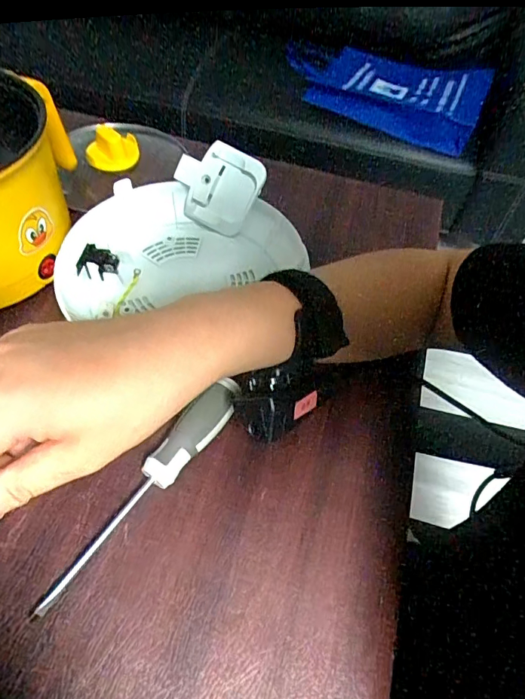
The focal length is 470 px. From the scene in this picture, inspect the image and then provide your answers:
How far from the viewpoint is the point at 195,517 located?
31.0 cm

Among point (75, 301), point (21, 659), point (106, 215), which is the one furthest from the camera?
point (106, 215)

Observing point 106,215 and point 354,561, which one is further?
point 106,215

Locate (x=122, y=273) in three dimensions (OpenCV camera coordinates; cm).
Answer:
(-12.4, -6.7, 41.6)

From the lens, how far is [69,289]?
380 mm

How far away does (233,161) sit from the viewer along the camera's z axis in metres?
0.450

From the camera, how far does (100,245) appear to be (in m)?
0.415

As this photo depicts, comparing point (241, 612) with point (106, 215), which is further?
point (106, 215)

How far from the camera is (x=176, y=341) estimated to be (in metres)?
0.220

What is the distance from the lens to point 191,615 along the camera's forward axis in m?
0.277

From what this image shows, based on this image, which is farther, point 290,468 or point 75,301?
point 75,301

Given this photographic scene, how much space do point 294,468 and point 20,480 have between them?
17.6 cm

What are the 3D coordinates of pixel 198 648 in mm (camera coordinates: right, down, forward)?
(-37, 172, 268)

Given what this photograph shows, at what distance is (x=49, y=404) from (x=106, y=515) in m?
0.141

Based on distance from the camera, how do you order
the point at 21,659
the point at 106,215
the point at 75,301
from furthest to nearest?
the point at 106,215 → the point at 75,301 → the point at 21,659

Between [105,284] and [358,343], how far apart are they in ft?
0.722

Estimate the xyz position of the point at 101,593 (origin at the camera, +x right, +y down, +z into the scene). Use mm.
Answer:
(-97, 147, 281)

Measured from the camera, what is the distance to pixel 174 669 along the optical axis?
0.859 feet

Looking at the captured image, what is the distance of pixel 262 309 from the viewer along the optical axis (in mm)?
253

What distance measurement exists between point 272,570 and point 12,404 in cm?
19.2

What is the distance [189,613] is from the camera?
0.278m

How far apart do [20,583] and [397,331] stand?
0.303m
